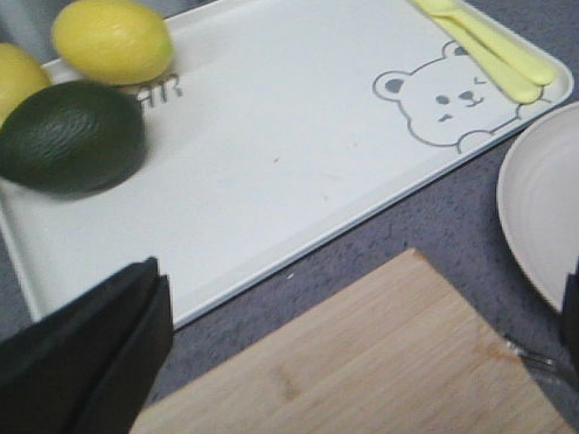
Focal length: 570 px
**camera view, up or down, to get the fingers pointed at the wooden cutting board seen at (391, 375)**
down

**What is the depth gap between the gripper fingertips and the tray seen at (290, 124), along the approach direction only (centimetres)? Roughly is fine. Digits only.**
29

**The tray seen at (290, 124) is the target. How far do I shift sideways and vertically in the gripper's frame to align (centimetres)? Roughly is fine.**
5 left, 4 down

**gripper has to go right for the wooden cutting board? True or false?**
true

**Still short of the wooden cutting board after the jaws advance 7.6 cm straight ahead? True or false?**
true

